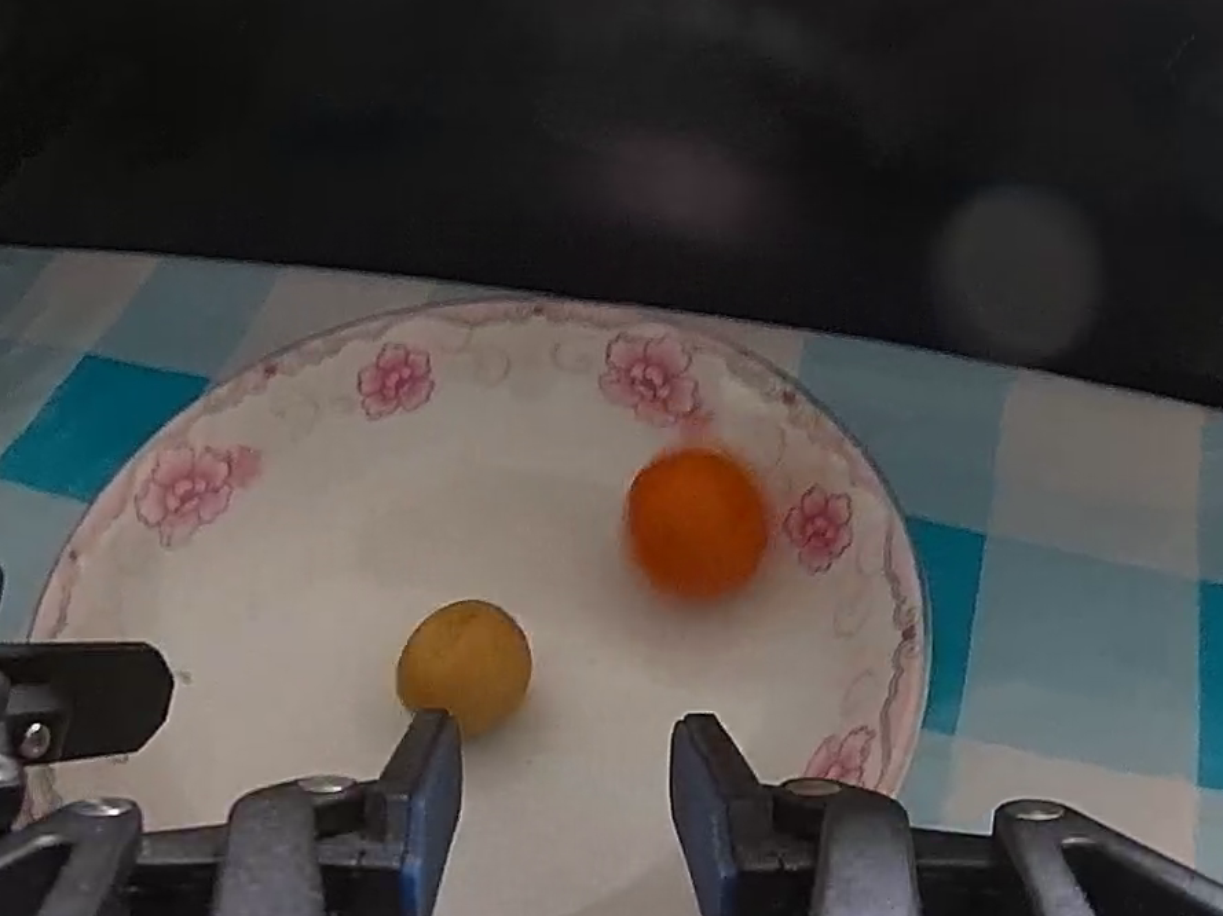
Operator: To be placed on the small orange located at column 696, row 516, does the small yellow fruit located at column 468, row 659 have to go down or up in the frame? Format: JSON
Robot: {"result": "up"}
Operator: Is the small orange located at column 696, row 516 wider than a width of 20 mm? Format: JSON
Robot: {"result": true}
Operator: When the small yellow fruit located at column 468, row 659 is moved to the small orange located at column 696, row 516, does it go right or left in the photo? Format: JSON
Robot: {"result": "right"}
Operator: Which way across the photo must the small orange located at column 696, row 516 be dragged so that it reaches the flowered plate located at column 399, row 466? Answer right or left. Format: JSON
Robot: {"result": "left"}
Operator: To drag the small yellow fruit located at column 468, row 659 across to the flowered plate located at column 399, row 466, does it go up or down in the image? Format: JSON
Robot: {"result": "up"}
